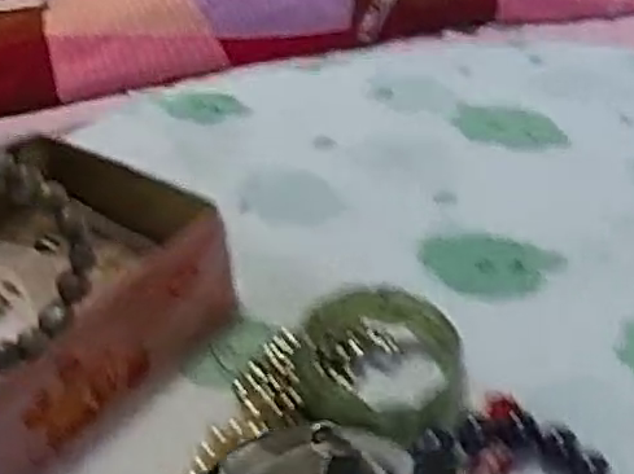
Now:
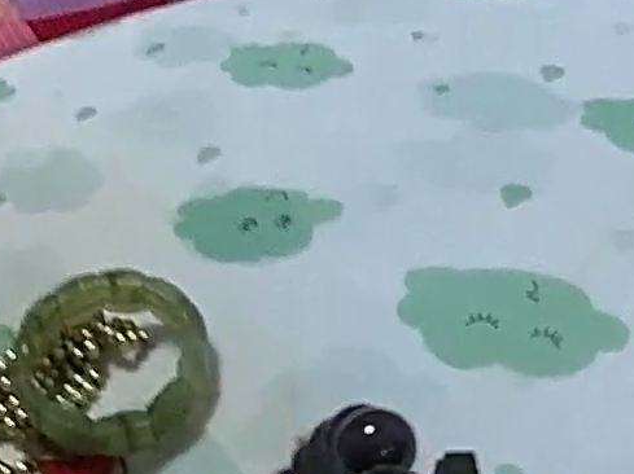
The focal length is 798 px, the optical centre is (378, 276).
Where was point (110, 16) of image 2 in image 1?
[310, 49]
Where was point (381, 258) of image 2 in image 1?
[601, 308]
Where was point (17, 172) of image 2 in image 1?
[260, 186]
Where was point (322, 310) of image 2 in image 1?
[552, 345]
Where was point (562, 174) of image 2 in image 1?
out of view
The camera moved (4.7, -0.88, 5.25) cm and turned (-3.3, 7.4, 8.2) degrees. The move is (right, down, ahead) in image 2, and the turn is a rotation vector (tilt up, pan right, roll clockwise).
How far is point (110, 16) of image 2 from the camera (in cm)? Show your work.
Same point in image 1: (310, 49)
Lens distortion: too large to triangulate
Depth: about 82.6 cm
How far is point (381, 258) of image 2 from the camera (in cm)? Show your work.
Same point in image 1: (601, 308)
Lens distortion: too large to triangulate
Depth: about 26.7 cm
